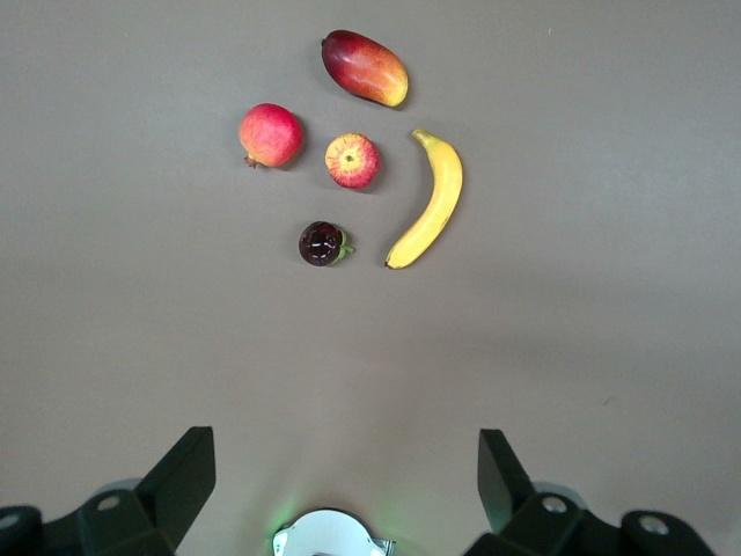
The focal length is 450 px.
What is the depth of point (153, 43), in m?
0.615
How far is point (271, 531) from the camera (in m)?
0.760
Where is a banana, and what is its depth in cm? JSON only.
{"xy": [418, 238], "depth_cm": 60.9}
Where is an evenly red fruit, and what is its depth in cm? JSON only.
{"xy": [271, 136], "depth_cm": 56.6}
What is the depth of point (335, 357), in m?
0.688
